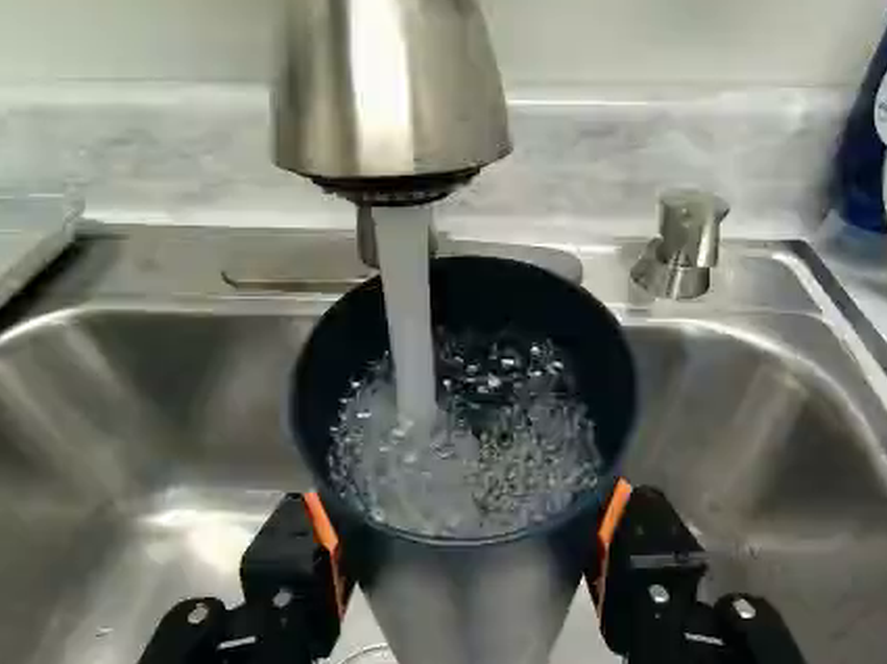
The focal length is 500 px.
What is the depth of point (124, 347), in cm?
36.5
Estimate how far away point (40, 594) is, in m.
0.358
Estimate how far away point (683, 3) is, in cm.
33.6
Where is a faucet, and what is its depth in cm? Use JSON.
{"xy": [670, 270], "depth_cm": 34.3}
